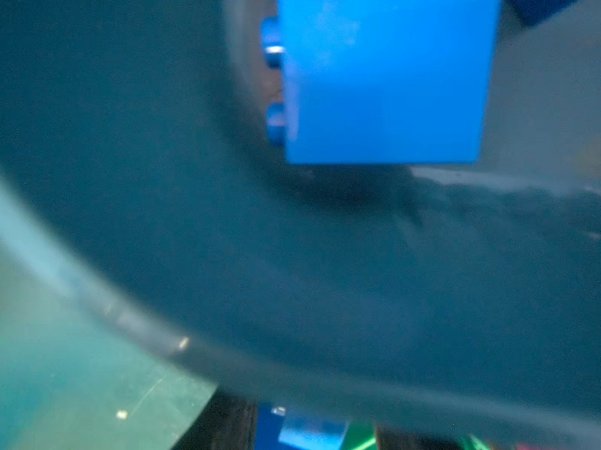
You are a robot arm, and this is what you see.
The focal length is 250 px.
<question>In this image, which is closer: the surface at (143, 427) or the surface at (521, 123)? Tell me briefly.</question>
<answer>That would be the surface at (521, 123).</answer>
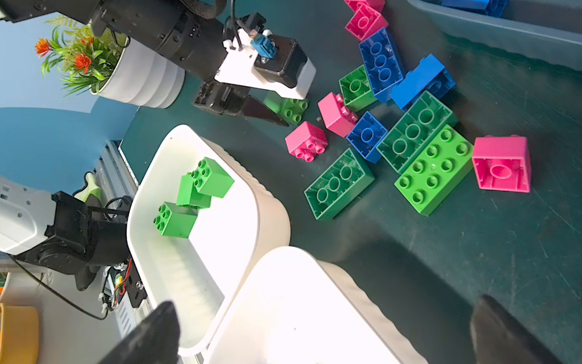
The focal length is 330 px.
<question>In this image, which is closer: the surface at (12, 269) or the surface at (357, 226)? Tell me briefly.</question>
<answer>That would be the surface at (357, 226).</answer>
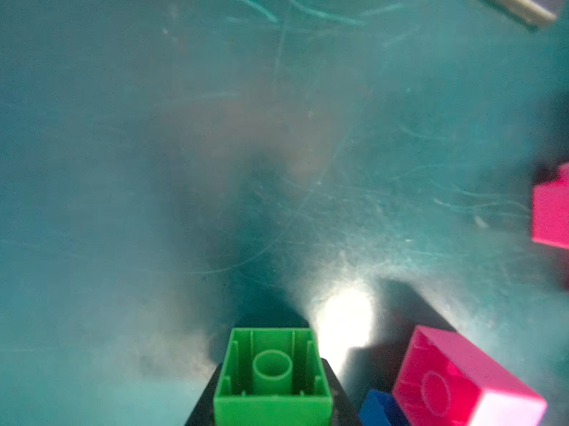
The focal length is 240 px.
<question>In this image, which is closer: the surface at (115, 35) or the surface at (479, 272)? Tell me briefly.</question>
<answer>That would be the surface at (115, 35).</answer>
